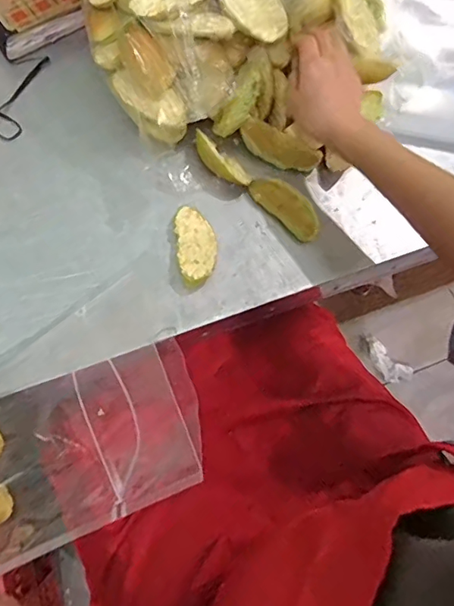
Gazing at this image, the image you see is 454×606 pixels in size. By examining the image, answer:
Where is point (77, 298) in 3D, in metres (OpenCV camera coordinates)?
(-0.153, -0.005, 0.507)

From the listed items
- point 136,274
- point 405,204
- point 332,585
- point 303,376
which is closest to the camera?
point 332,585

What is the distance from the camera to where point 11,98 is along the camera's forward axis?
0.559m

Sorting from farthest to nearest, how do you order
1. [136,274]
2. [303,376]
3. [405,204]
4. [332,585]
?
[303,376] > [136,274] > [405,204] > [332,585]

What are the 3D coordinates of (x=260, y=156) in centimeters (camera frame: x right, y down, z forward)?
(3.8, -16.7, 56.0)

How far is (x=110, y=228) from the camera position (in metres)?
0.529

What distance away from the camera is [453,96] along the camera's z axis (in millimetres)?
605

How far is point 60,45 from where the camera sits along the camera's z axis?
1.880ft

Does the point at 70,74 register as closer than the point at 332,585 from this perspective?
No

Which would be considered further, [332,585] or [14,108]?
[14,108]

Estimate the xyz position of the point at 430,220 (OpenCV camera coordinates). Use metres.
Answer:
(0.180, -0.075, 0.452)

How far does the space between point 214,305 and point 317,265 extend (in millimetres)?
121

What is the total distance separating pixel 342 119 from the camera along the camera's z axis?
1.560ft

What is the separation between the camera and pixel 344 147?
478 mm

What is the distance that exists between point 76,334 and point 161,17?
32.4 cm

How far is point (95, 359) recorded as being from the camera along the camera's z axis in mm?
488

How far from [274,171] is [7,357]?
1.123 ft

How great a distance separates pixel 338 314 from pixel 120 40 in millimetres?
727

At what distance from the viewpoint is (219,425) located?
58.5cm

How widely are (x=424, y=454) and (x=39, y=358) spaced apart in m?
0.342

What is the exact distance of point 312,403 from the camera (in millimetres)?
577

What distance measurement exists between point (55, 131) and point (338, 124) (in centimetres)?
31.5
